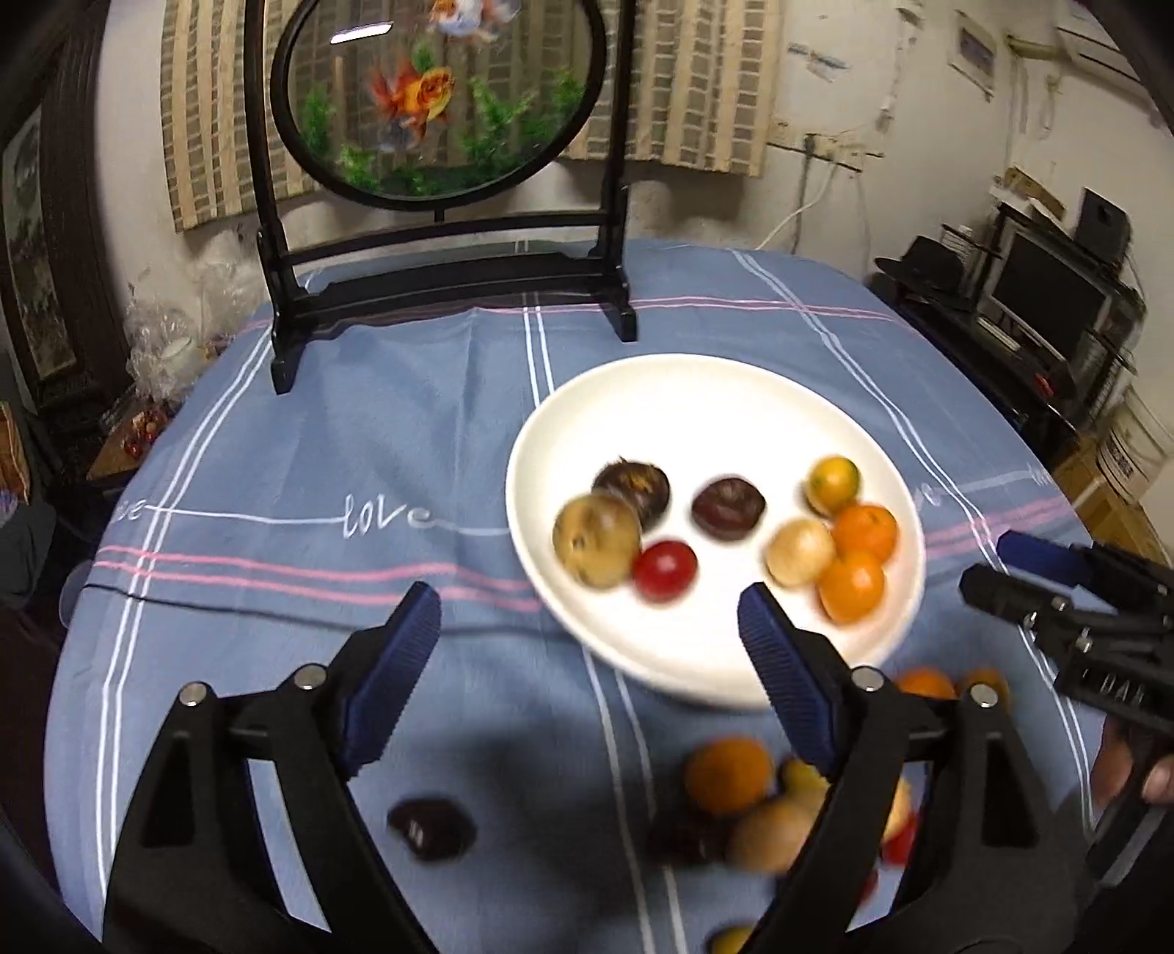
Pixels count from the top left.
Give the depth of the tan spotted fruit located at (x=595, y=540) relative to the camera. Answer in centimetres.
about 20.5 centimetres
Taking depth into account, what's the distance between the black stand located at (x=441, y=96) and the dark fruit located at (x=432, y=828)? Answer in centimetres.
about 48.5 centimetres
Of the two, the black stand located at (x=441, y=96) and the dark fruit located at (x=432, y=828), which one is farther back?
the black stand
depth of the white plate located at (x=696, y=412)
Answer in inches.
about 12.5 inches
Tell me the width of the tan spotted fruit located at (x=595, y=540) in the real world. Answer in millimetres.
about 42 millimetres
